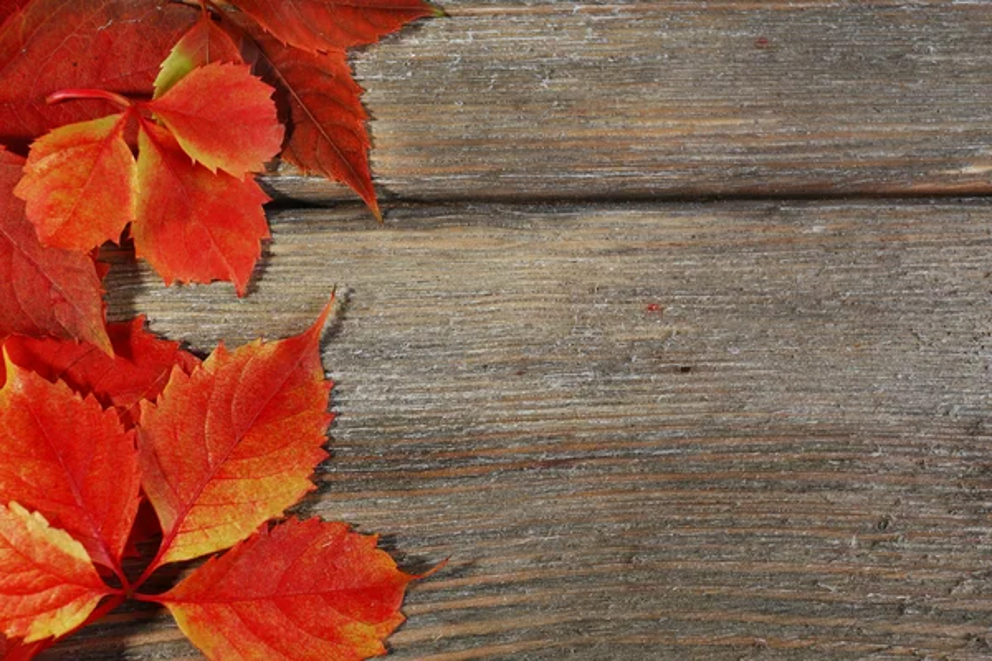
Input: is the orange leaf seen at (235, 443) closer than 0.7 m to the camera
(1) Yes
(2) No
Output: 1
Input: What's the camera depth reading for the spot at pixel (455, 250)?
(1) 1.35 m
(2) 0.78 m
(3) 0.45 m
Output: 3
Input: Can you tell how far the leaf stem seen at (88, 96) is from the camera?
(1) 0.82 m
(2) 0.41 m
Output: 2
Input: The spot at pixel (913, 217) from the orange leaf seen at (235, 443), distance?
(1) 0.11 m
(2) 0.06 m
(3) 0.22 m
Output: 3
